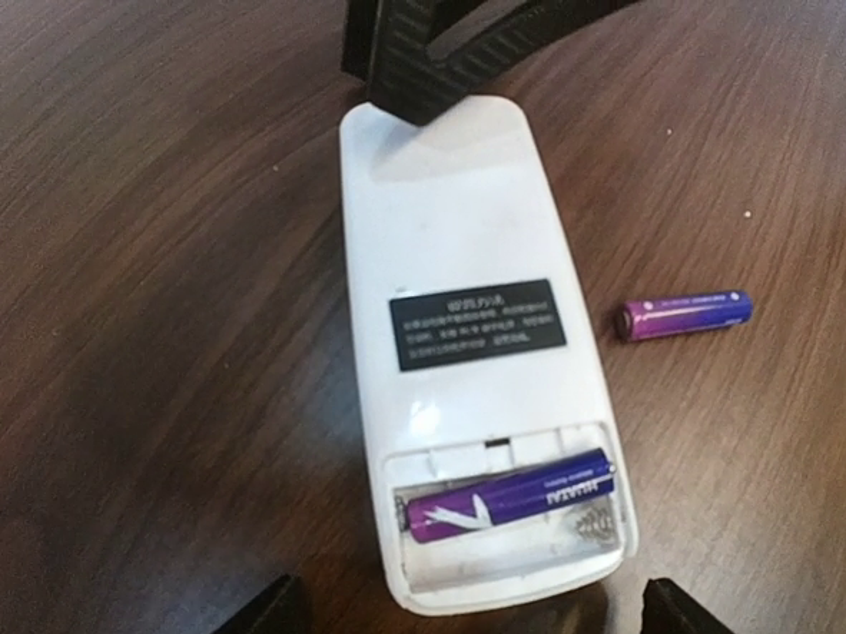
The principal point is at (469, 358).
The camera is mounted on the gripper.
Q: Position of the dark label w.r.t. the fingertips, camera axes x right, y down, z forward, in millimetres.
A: (-5, -59, 9)
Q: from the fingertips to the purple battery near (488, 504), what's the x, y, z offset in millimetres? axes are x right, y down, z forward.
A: (3, -24, 0)
